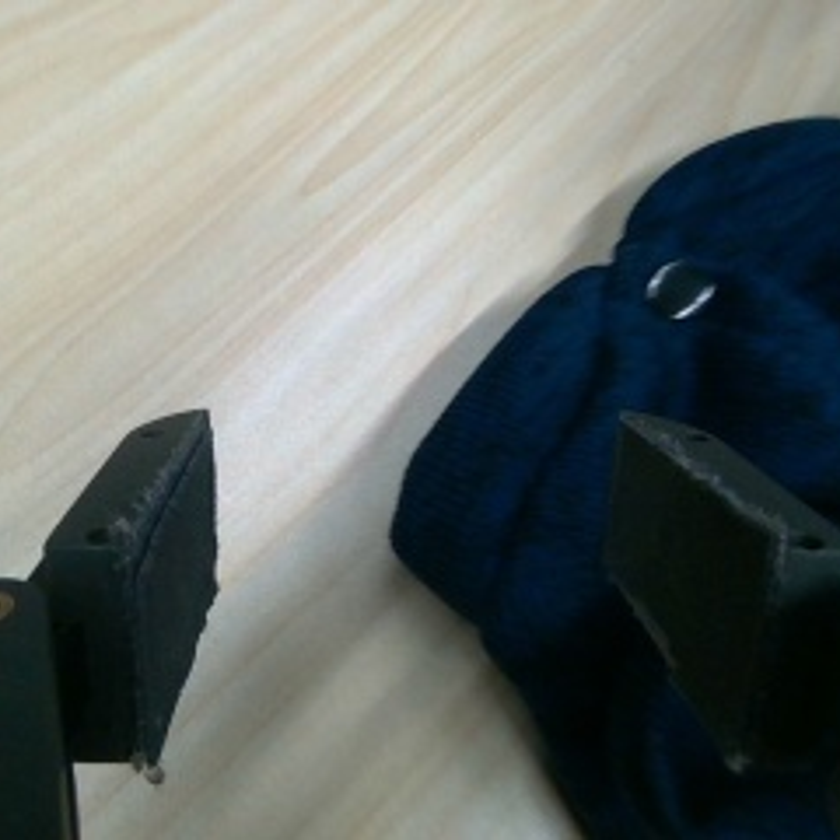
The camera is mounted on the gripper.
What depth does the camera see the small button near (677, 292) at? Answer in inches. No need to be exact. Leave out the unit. 6
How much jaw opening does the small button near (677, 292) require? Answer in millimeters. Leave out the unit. 12
